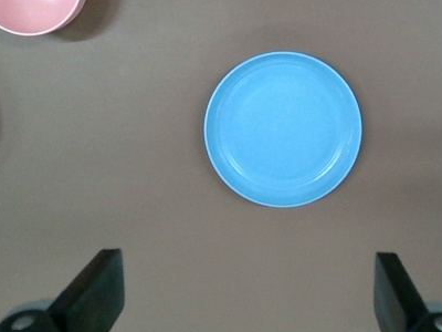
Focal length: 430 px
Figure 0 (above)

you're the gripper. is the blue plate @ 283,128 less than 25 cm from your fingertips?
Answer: No
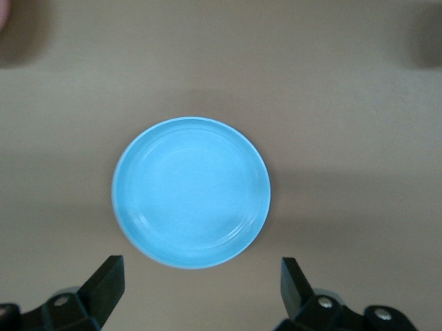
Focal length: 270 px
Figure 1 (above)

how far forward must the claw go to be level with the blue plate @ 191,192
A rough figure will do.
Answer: 19 cm
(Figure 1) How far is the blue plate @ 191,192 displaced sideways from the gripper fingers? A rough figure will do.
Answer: Left by 3 cm
